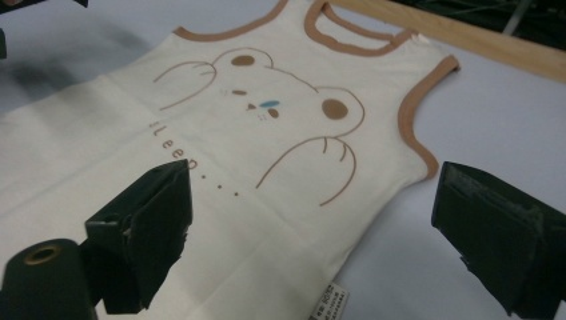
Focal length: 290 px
Of pixel (366, 115) and pixel (231, 30), the one nearer the lens is pixel (366, 115).
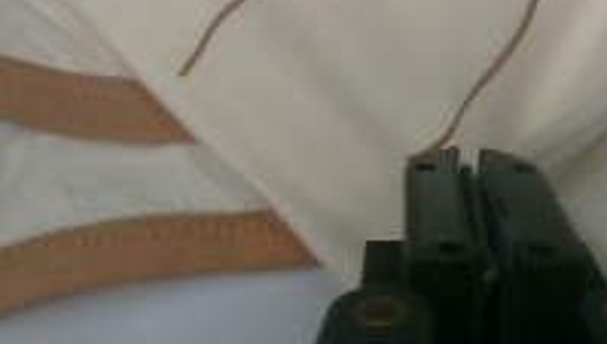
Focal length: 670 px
Of pixel (440, 38) and pixel (303, 333), the one nearer the lens is pixel (303, 333).
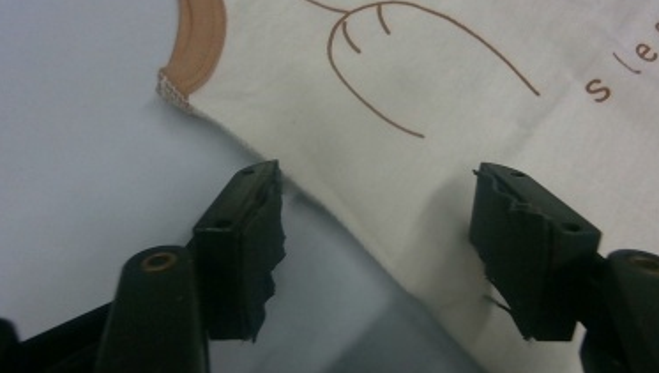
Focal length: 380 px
Of pixel (133, 241) and pixel (204, 221), the one nearer the lens is pixel (204, 221).
